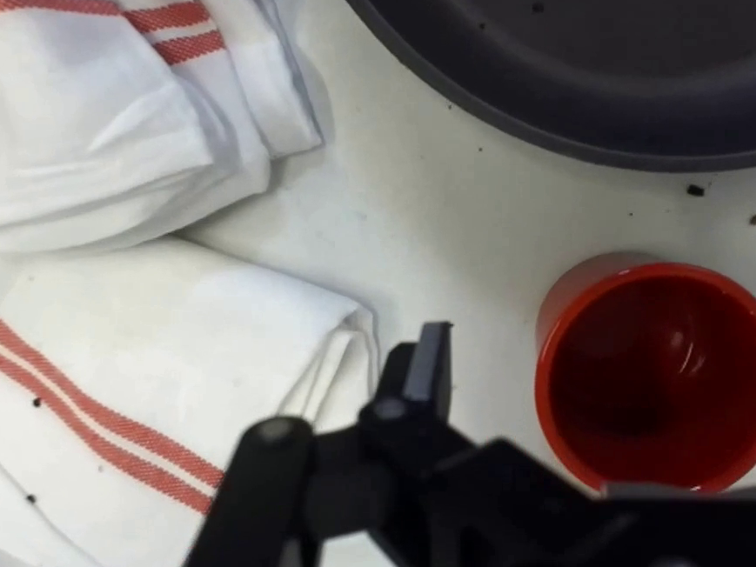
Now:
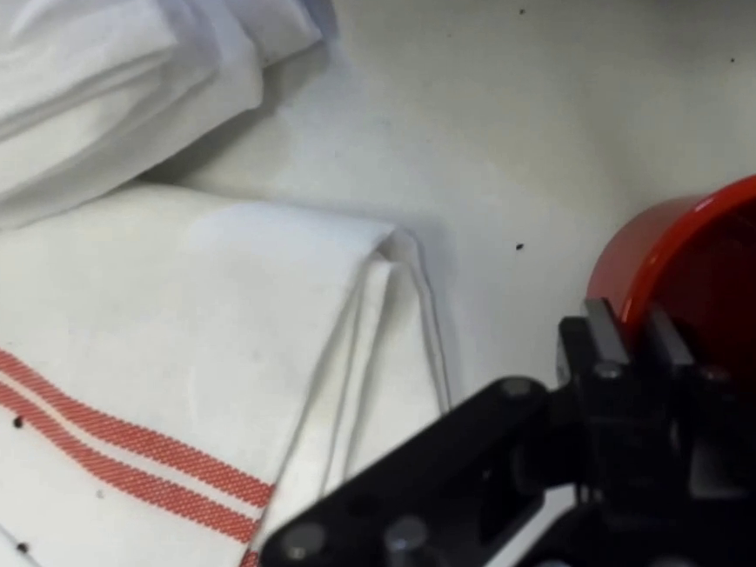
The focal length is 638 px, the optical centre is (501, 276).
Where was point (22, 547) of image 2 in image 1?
[30, 498]
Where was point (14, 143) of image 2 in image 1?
[76, 219]
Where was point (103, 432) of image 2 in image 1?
[109, 423]
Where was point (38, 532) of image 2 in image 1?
[45, 488]
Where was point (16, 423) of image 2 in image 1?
[35, 403]
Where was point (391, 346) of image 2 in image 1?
[342, 390]
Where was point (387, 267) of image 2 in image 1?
[347, 336]
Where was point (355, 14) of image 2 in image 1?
[349, 128]
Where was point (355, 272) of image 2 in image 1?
[321, 340]
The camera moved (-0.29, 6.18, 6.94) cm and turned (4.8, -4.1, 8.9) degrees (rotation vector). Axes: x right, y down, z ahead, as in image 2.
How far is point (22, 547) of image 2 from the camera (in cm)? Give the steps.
Match in image 1: (30, 498)
Lens distortion: small
Corrected for the turn = (30, 498) rotated by (-4.8, 4.1, -8.9) degrees = (124, 615)
Disparity in x = 124 − 22 = 102 px
Pixels from centre = 124 − 501 = -377 px
Depth = (focal length × move right − pixels from centre × move ahead) / disparity = (638 × (-0.29) − (-377) × 6.94) / 102 = (-185.02 − (-2616.38)) / 102 = 2431.36 / 102 = 23.8 cm
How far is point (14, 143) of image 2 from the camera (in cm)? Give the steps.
Match in image 1: (76, 219)
Lens distortion: small
Corrected for the turn = (76, 219) rotated by (-4.8, 4.1, -8.9) degrees = (139, 334)
Disparity in y = 334 − 143 = 191 px
Pixels from centre = 334 − 276 = 58 px
Depth = (focal length × move down − pixels from centre × move ahead) / disparity = (638 × 6.18 − 58 × 6.94) / 191 = (3942.84 − 402.52) / 191 = 3540.32 / 191 = 18.5 cm
